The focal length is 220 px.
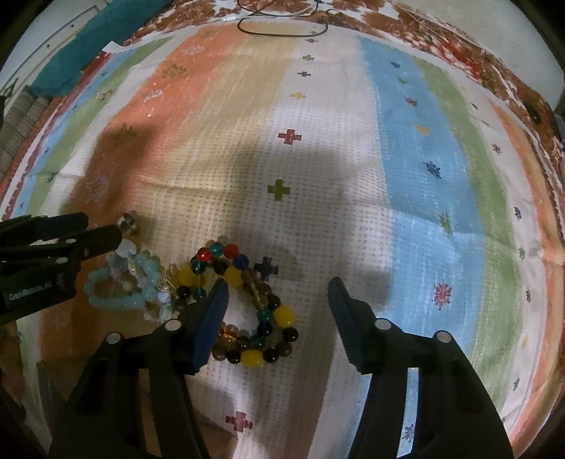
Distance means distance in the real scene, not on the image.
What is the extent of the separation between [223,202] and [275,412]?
154 millimetres

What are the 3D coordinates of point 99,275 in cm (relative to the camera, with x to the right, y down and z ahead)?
(-15.2, 3.7, 13.1)

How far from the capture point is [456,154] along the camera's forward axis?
0.582 feet

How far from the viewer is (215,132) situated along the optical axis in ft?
0.585

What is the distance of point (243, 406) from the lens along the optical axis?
0.109 meters

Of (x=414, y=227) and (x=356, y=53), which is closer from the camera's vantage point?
(x=414, y=227)

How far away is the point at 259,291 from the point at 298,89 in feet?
0.668

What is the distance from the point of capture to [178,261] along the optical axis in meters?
0.143

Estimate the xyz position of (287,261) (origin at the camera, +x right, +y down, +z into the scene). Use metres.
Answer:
(0.004, 0.020, 0.141)

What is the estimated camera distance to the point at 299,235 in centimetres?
14.6

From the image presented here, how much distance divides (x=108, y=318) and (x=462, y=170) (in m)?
0.367

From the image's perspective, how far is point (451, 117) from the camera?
8.03 inches

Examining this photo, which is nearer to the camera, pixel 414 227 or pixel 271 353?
pixel 271 353

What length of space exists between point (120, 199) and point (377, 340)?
21.4 cm

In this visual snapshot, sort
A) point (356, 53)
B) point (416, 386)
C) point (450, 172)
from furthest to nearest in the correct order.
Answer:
point (356, 53)
point (450, 172)
point (416, 386)

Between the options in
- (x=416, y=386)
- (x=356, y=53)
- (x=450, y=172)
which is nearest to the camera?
(x=416, y=386)

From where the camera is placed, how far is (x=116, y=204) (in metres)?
0.155

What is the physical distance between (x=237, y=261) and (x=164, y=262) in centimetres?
6.1

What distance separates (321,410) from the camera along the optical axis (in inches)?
4.12

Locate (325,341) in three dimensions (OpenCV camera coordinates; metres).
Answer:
(0.027, 0.069, 0.122)

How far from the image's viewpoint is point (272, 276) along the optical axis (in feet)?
0.452

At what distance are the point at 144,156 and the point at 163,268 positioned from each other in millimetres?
114
